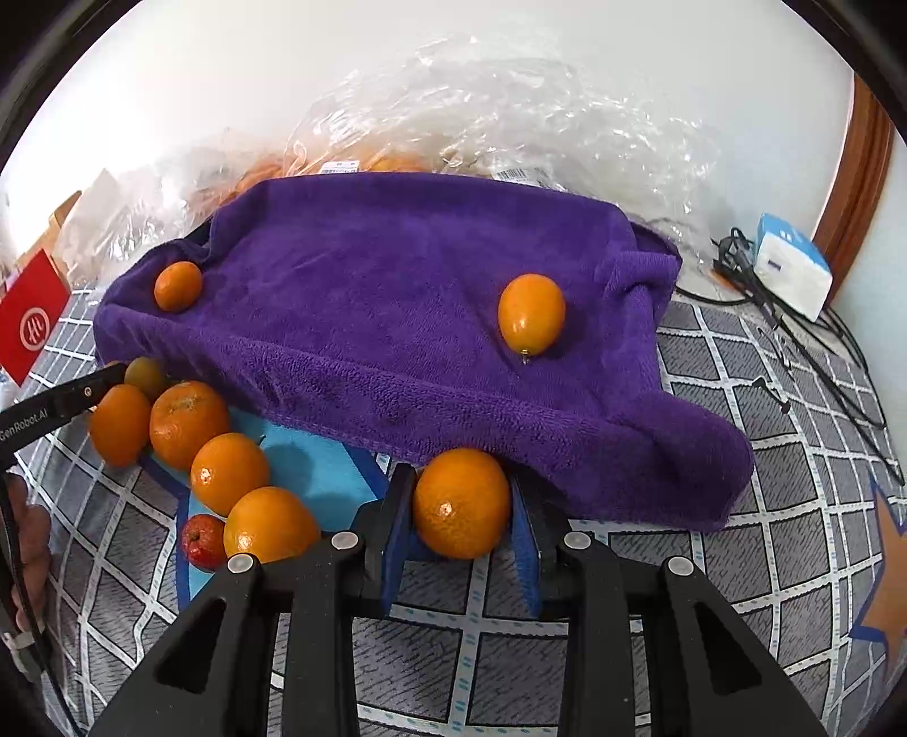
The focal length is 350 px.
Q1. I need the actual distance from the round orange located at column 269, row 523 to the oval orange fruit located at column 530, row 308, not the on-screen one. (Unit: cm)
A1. About 13.1cm apart.

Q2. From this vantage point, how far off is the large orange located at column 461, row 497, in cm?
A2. About 9.7cm.

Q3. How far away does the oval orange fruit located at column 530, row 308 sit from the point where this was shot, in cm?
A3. Around 14.8cm.

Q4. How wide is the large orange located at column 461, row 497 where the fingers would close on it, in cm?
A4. Something like 2.9cm.

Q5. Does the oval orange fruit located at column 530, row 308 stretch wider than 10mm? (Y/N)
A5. Y

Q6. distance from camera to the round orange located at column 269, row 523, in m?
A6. 0.090m, roughly.

